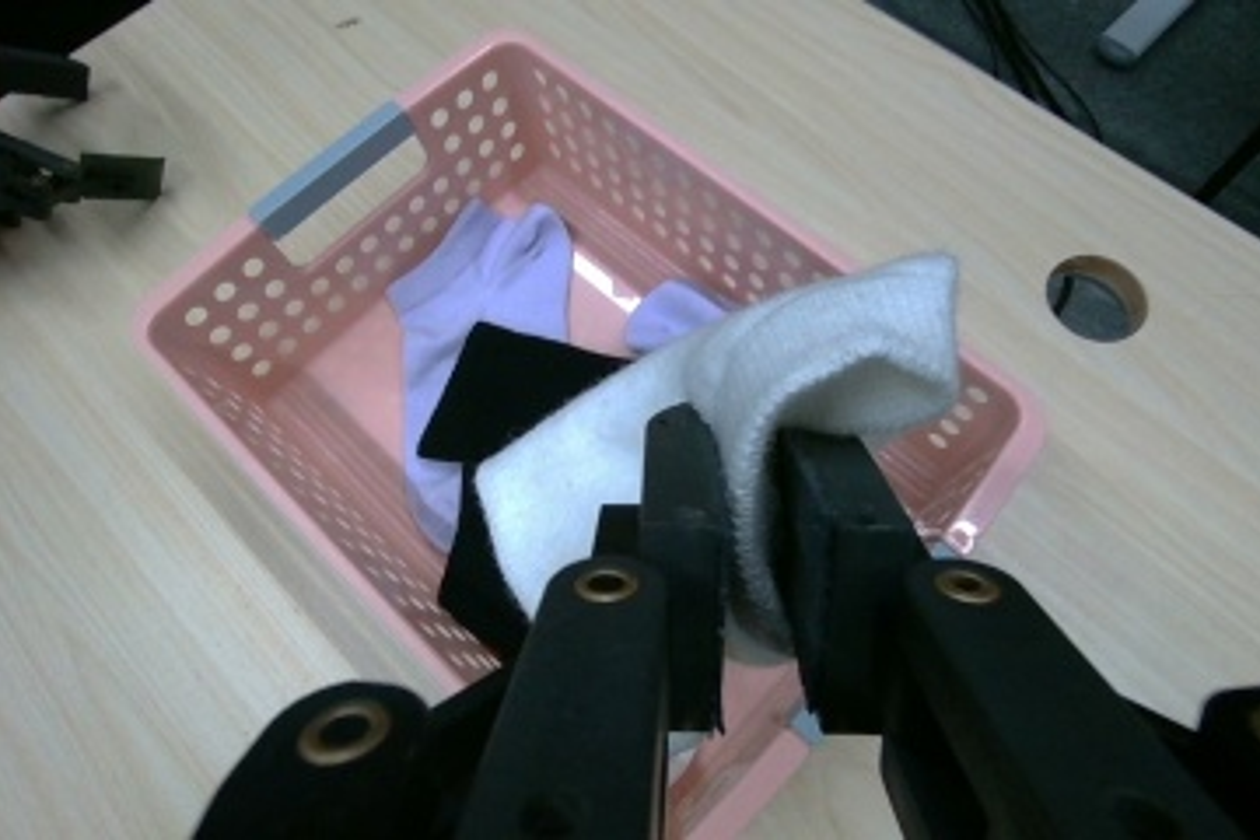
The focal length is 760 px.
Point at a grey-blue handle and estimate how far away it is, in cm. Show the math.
Pixel: (334, 169)
Opposite edges: (263, 225), (405, 112)
Span in pixels = sqrt((405 - 263)^2 + (225 - 112)^2) = 181 px
True span ≈ 7.7 cm
Distance from the camera = focal length * true span / span in pixels = 760 * 7.7 / 181 = 32.3 cm
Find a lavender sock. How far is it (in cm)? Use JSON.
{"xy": [481, 285], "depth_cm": 38.2}
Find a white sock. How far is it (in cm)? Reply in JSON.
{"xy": [813, 372], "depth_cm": 9.0}
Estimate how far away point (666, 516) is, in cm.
7.9
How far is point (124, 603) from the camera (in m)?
0.34
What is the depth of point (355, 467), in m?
0.35
